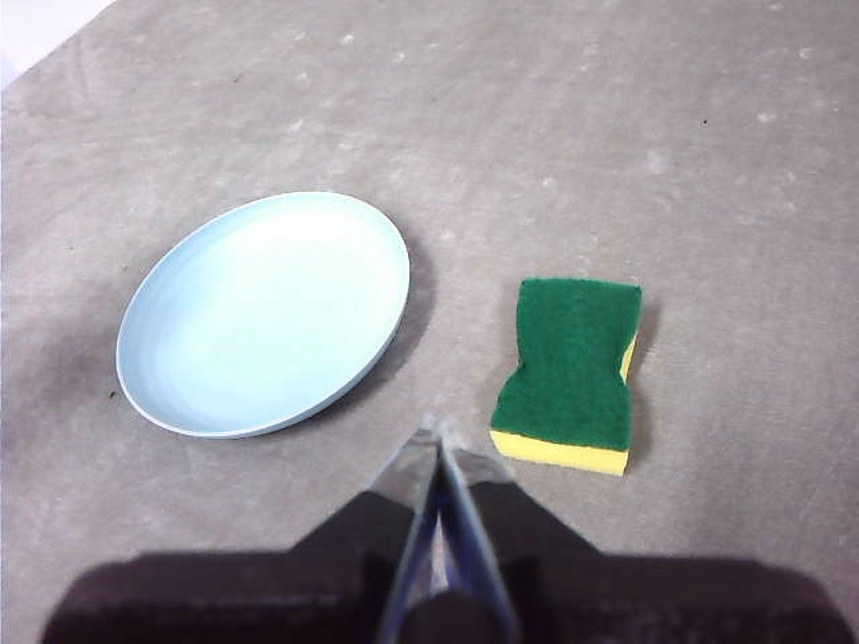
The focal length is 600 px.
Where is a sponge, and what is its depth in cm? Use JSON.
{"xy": [565, 405], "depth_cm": 29.0}
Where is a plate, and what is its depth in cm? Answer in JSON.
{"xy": [273, 307], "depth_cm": 42.1}
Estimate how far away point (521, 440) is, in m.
0.294
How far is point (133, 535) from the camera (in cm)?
34.8
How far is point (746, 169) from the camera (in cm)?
41.1
